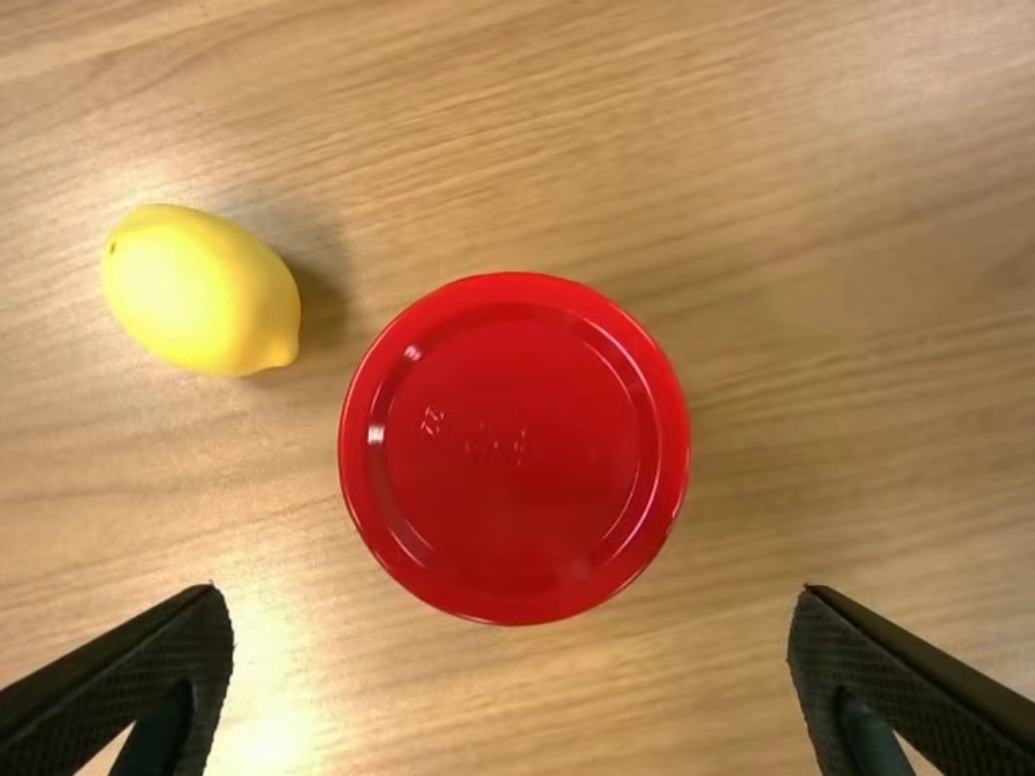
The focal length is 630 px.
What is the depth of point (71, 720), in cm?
6.3
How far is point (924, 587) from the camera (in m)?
0.210
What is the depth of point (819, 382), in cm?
21.7
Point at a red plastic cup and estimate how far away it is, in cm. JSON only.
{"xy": [515, 429], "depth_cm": 10.8}
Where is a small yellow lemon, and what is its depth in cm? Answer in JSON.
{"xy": [199, 291], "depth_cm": 18.4}
